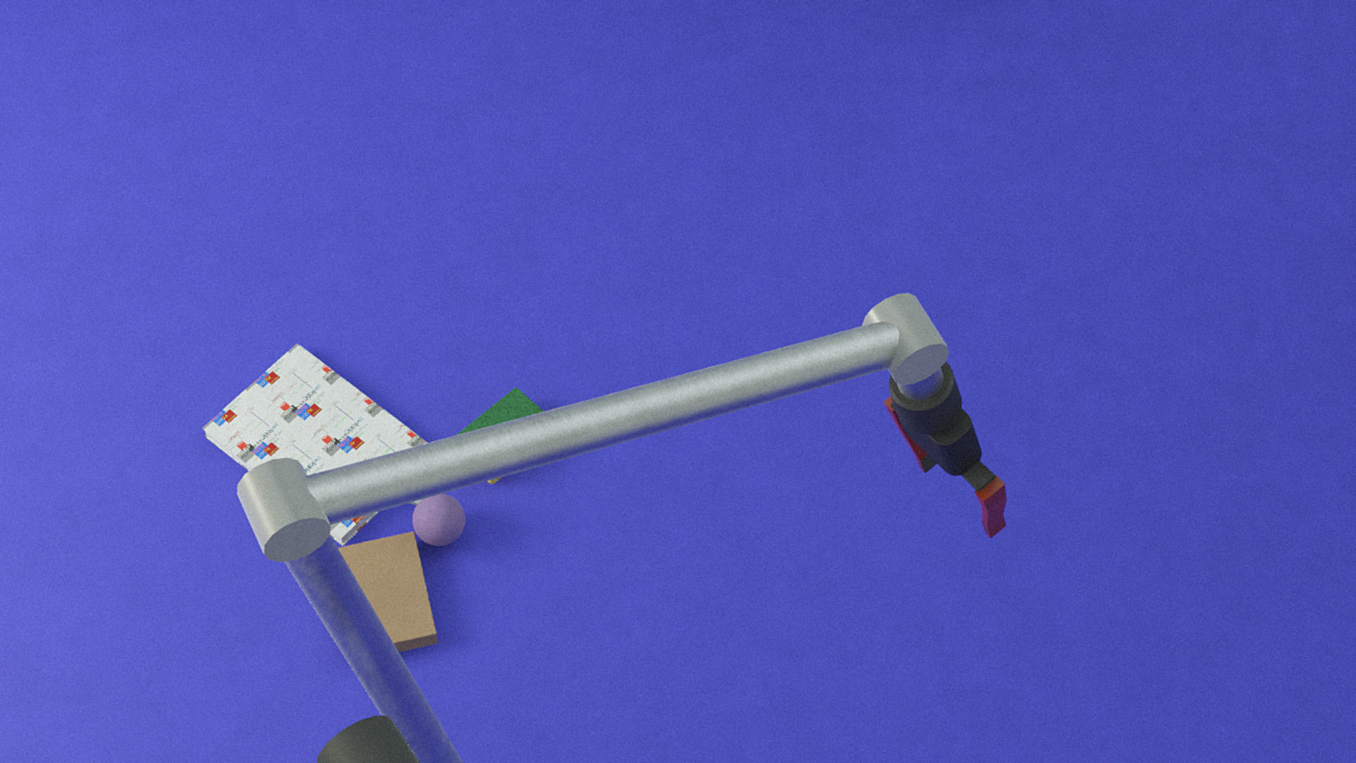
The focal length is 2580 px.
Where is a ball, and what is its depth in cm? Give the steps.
Location: (439, 520)
Edges: (413, 526), (464, 514)
Apparent size = sqrt((464 - 413)^2 + (526 - 514)^2) = 52 px
True size: about 5.6 cm
Distance from the camera = focal length * true size / apparent size = 2580 * 5.6 / 52 = 277.8 cm
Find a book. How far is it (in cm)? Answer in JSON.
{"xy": [308, 423], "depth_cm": 286.9}
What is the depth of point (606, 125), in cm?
311.3
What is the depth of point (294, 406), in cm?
288.2
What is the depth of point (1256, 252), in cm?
299.6
